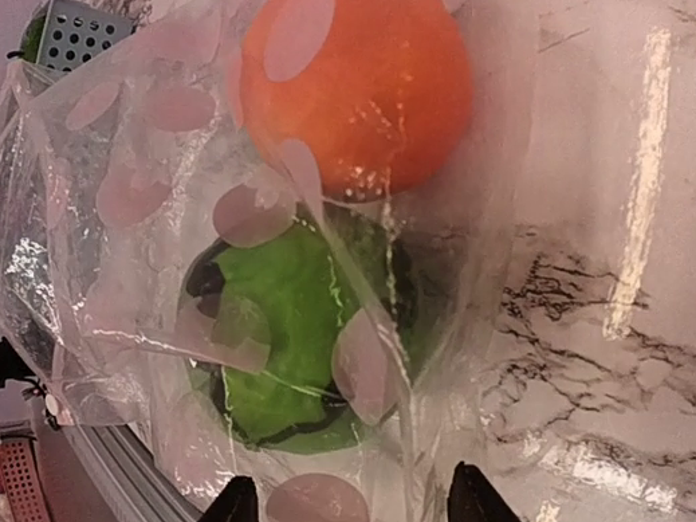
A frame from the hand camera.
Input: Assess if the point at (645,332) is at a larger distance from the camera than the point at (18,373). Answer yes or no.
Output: no
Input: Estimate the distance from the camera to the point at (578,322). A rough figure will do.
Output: 0.13 metres
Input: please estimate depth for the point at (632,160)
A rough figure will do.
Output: 0.12 metres
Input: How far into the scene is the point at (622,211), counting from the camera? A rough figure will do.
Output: 0.12 metres
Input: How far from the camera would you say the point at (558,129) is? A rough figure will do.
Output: 0.13 metres
